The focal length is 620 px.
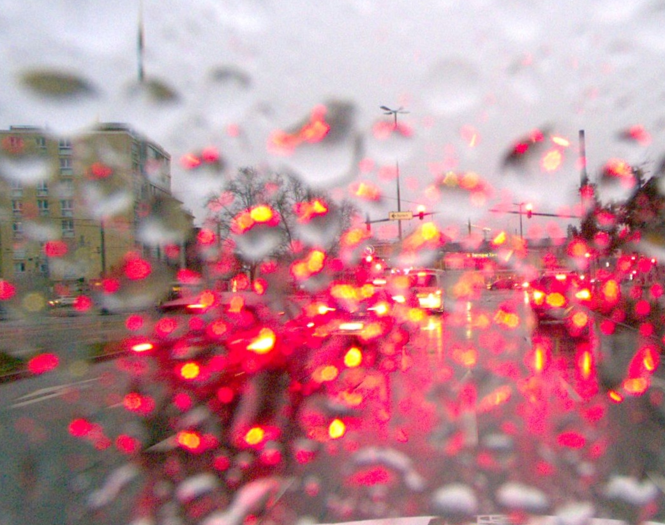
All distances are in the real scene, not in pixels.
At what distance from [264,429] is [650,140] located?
11.1 meters

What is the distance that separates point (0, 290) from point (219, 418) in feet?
306

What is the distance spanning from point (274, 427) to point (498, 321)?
1315 centimetres

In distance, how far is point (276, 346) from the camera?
7534 mm

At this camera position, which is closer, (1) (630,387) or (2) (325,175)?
(1) (630,387)

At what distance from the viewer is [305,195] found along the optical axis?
39.5m

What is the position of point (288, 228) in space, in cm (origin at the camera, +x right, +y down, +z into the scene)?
(-220, -206, 3967)

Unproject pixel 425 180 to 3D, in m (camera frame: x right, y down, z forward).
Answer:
(6.22, -5.15, 38.95)

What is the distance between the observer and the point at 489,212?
1513 inches

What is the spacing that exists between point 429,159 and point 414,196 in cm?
241

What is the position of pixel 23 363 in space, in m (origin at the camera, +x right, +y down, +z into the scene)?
(-5.51, 1.89, 13.10)

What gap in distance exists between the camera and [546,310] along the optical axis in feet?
60.3

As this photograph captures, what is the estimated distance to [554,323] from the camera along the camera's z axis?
18221 mm

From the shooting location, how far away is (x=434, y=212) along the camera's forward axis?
39.1 metres

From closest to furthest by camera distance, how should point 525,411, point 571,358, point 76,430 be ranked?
point 525,411, point 76,430, point 571,358

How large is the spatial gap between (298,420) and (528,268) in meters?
13.3

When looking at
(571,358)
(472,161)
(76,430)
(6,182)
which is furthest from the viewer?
(6,182)

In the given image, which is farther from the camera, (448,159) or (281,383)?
(448,159)

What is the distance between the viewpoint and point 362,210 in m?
39.6

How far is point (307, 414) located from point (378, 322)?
23.8 feet

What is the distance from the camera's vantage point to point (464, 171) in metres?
38.4

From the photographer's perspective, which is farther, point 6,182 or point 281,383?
point 6,182

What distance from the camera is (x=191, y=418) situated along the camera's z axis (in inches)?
284
